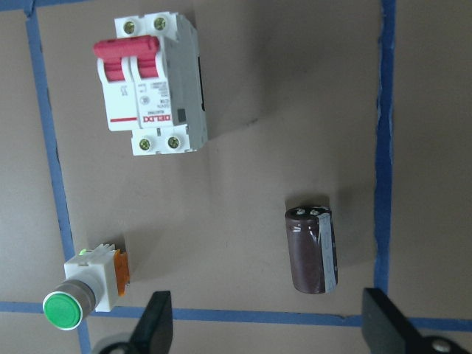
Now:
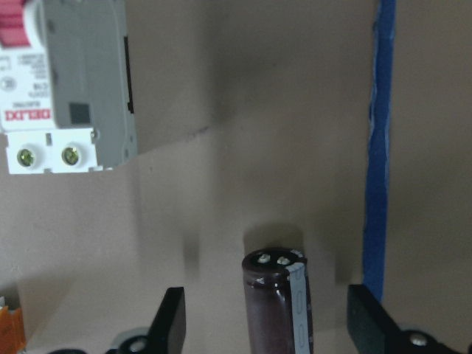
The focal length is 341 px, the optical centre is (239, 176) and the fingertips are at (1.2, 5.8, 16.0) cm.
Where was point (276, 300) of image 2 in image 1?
[310, 238]
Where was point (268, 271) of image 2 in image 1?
[304, 219]
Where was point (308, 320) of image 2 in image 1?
[333, 254]
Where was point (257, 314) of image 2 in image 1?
[297, 249]
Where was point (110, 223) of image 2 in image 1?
[189, 190]
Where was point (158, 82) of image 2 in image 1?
[222, 88]
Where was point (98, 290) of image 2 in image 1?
[181, 238]
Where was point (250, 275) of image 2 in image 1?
[290, 222]
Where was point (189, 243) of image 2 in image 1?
[245, 204]
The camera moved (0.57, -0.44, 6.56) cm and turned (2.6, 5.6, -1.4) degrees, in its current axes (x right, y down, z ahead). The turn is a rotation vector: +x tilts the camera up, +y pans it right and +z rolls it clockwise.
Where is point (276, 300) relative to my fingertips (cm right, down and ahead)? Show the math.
Match in image 1: (310, 238)
Lens distortion: small
Corrected for the turn = (310, 238) rotated by (-2.6, -5.6, 1.4) degrees = (275, 254)
Shift in y = 254 - 300 = -46 px
Pixels from centre = 254 - 176 = 78 px
Depth = (focal length × move down - pixels from centre × move ahead) / shift = (341 × (-0.44) - 78 × 6.56) / (-46) = (-150.04 - 511.68) / (-46) = -661.72 / (-46) = 14.4 cm
Right of the camera = (x - centre x) × depth / focal length = (276 - 239) × 14.4 / 341 = 1.6 cm
Down from the camera = (y - centre y) × depth / focal length = (300 - 176) × 14.4 / 341 = 5.2 cm
From the fingertips = (right, down, depth) - fingertips = (1.6, 5.2, 14.4) - (1.2, 5.8, 16.0) = (0.4, -0.6, -1.6) cm
Between the fingers? yes
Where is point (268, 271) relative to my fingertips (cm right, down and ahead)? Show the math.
Match in image 1: (304, 219)
Lens distortion: small
Corrected for the turn = (304, 219) rotated by (-2.6, -5.6, 1.4) degrees = (269, 235)
Shift in y = 235 - 271 = -36 px
Pixels from centre = 235 - 176 = 59 px
Depth = (focal length × move down - pixels from centre × move ahead) / shift = (341 × (-0.44) - 59 × 6.56) / (-36) = (-150.04 - 387.04) / (-36) = -537.08 / (-36) = 14.9 cm
Right of the camera = (x - centre x) × depth / focal length = (268 - 239) × 14.9 / 341 = 1.3 cm
Down from the camera = (y - centre y) × depth / focal length = (271 - 176) × 14.9 / 341 = 4.2 cm
From the fingertips = (right, down, depth) - fingertips = (1.3, 4.2, 14.9) - (1.2, 5.8, 16.0) = (0.1, -1.6, -1.1) cm
Between the fingers? maybe
